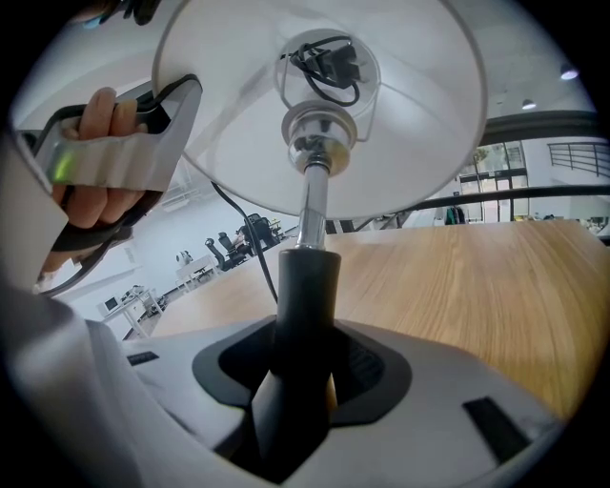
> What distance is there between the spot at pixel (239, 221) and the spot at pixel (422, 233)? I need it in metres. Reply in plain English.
5.19 m
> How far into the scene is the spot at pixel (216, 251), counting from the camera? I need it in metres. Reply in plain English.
Approximately 2.88 m.
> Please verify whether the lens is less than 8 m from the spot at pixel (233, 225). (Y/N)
Y.
